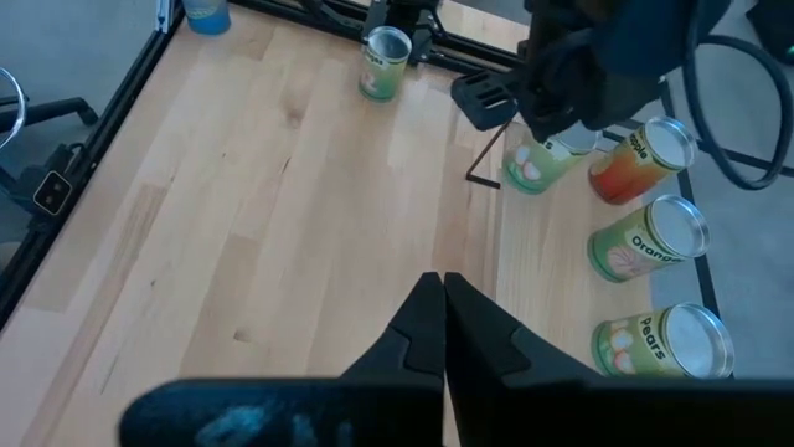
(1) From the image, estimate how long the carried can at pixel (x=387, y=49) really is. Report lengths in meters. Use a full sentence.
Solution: The estimated length of the carried can at pixel (x=387, y=49) is 0.118 meters.
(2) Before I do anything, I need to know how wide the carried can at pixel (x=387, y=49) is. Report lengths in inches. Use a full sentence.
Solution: The real width of the carried can at pixel (x=387, y=49) is roughly 2.6 inches.
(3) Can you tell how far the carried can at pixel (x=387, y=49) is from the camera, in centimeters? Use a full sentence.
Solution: In this image, the depth of the carried can at pixel (x=387, y=49) is roughly 62.7 centimeters.
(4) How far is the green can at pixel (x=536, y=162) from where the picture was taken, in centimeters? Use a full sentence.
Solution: The green can at pixel (x=536, y=162) has a depth from the camera of 46.4 centimeters.
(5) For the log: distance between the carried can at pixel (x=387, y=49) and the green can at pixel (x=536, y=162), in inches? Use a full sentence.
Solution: The vector from the carried can at pixel (x=387, y=49) to the green can at pixel (x=536, y=162) has a length of 12.3 inches.
